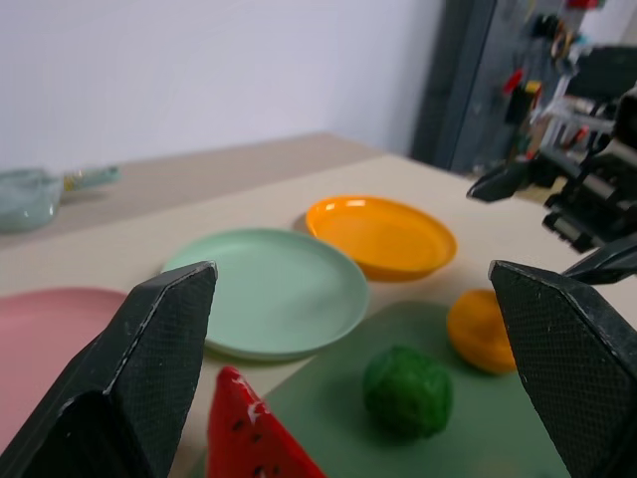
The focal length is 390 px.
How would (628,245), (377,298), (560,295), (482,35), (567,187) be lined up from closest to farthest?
(560,295) < (628,245) < (567,187) < (377,298) < (482,35)

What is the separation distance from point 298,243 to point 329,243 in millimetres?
46

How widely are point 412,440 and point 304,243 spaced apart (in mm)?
249

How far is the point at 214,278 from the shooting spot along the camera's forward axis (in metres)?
0.099

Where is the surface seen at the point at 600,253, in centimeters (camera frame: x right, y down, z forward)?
(15.6, 0.7, 21.5)

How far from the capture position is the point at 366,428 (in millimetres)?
253

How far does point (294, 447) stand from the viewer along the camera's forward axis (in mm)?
157

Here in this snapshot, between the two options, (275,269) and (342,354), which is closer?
(342,354)

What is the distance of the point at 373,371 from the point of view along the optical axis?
0.252m

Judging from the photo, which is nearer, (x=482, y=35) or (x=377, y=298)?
(x=377, y=298)

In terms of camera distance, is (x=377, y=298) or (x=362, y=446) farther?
(x=377, y=298)

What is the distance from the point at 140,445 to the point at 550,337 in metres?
0.077

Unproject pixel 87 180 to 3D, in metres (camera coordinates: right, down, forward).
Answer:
(-0.295, -0.076, 0.495)

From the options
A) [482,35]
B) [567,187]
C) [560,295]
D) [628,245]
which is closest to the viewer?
[560,295]

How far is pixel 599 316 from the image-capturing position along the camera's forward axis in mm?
68

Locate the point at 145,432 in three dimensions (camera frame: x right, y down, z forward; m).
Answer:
(-0.028, 0.031, 0.063)

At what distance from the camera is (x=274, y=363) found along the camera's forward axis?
29.5cm

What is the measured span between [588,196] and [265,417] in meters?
0.262

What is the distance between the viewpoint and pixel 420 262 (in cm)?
47.0

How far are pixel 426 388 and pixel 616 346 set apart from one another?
0.193 meters

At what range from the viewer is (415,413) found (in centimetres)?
23.9

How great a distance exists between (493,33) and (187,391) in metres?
1.292

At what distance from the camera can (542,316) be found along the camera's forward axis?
0.260ft
